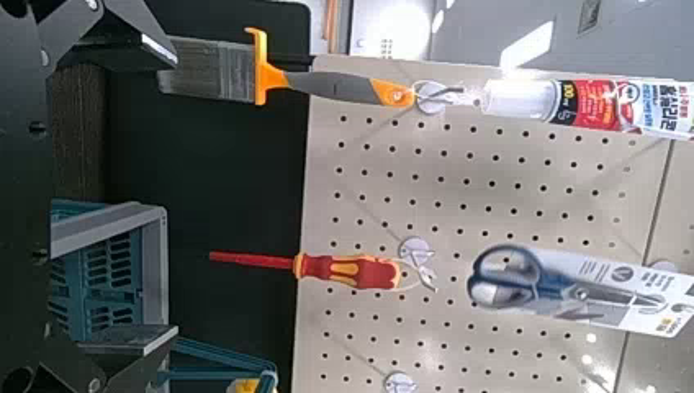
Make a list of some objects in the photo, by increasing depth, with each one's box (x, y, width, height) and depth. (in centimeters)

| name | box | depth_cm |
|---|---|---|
| white glue tube | [480, 80, 214, 61] | 27.8 |
| paint brush | [157, 28, 259, 80] | 31.8 |
| packaged blue scissors | [466, 244, 202, 77] | 32.0 |
| teal plastic basket | [47, 200, 95, 141] | 33.1 |
| red screwdriver | [210, 251, 191, 39] | 33.1 |
| beige pegboard | [293, 57, 375, 336] | 40.2 |
| metal pegboard hook | [398, 236, 39, 55] | 41.4 |

